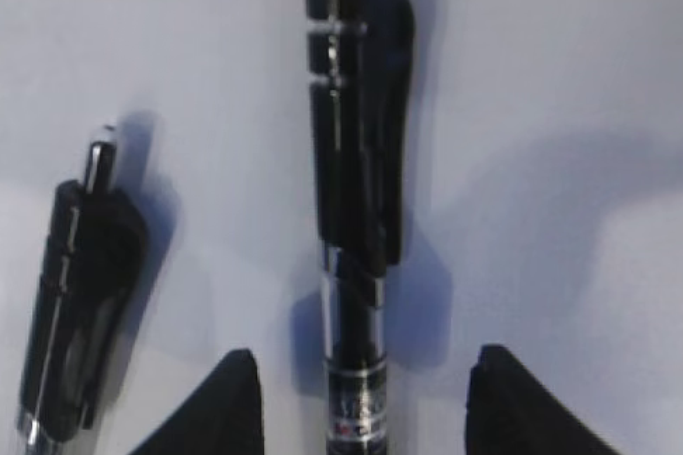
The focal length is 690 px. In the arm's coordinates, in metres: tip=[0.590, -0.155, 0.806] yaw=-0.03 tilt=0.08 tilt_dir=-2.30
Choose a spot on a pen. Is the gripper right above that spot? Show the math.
Pen: pixel (354, 263)
Going straight down, the gripper lands at: (360, 367)
Offset right in the image: about -0.002 m
Offset up in the image: about 0.020 m
Image right, in the arm's axes = (cos(yaw), sin(yaw)) = (cos(-0.03), sin(-0.03)) = (1.000, -0.030)
Image up, in the arm's axes = (-sin(yaw), cos(yaw)) = (0.030, 1.000)
Move = offset right * image right + offset up * image up = -0.002 * (1.000, -0.030) + 0.020 * (0.030, 1.000) = (-0.001, 0.020) m
New position = tip + move = (0.590, -0.155) + (-0.001, 0.020) = (0.589, -0.135) m
Length of the move = sqrt((-0.001)^2 + 0.020^2) = 0.02002 m
Lined up (within 0.02 m)? 0.02002 >= 0.02, so no
